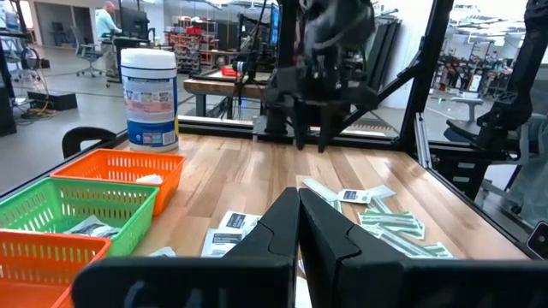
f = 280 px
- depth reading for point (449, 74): 392 cm
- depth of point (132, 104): 52 cm
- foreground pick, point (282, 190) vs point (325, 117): point (325, 117)
